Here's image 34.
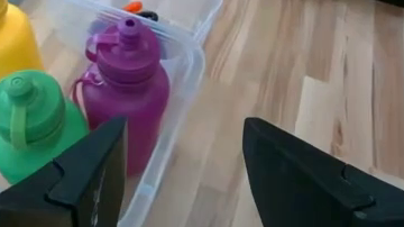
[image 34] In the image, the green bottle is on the left.
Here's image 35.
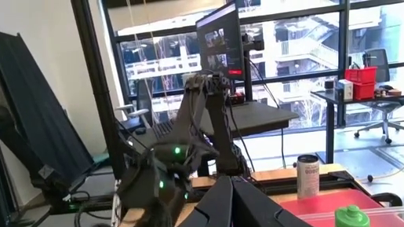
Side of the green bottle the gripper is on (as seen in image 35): left
